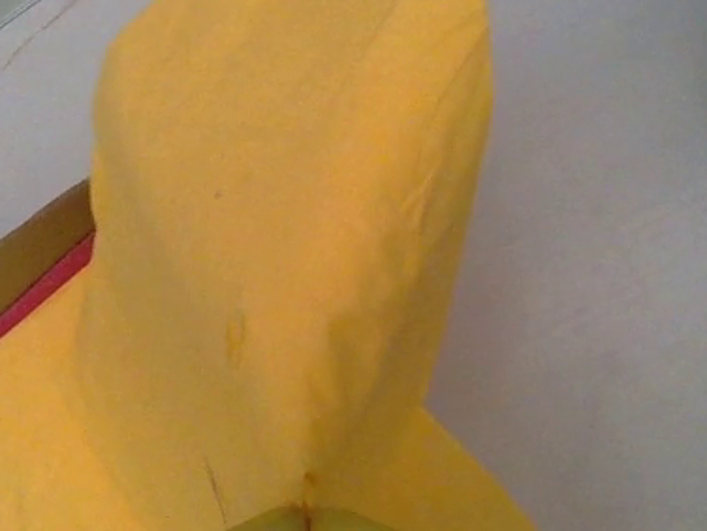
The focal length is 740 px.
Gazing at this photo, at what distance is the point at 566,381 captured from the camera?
0.219 meters

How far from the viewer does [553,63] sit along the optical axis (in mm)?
234

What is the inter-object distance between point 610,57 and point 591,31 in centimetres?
1.0

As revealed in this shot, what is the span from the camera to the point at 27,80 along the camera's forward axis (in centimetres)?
28.5

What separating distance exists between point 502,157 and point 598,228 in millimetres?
36

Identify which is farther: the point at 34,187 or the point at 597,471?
the point at 34,187

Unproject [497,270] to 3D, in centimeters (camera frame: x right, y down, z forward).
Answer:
(4.3, 0.1, 22.8)

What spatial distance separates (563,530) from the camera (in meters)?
0.213

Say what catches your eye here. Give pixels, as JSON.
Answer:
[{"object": "yellow napkin", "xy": [277, 200]}]

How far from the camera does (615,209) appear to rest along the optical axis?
0.731 ft

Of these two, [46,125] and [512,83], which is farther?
[46,125]

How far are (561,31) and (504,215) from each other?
0.199 ft

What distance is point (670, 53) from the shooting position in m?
0.226

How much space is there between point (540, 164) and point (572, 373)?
63 mm

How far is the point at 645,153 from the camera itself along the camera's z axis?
0.733 ft

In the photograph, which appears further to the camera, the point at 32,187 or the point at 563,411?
the point at 32,187

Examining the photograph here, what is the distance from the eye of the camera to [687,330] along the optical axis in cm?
21.3

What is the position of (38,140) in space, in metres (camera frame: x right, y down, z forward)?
(-0.123, -0.049, 0.279)
